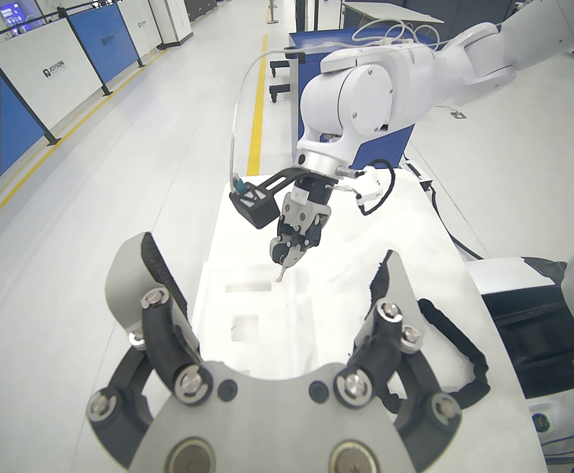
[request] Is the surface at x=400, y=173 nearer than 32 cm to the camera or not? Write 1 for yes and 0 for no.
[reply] 0
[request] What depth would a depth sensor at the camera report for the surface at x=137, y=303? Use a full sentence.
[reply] The distance between the lens and the surface at x=137, y=303 is 8.6 cm.
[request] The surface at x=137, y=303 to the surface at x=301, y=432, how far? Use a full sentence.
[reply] The segment joining the surface at x=137, y=303 and the surface at x=301, y=432 has a length of 7.5 cm.
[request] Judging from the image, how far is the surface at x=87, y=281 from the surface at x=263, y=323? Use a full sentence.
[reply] The 3D distance between the surface at x=87, y=281 and the surface at x=263, y=323 comes to 138.4 cm.
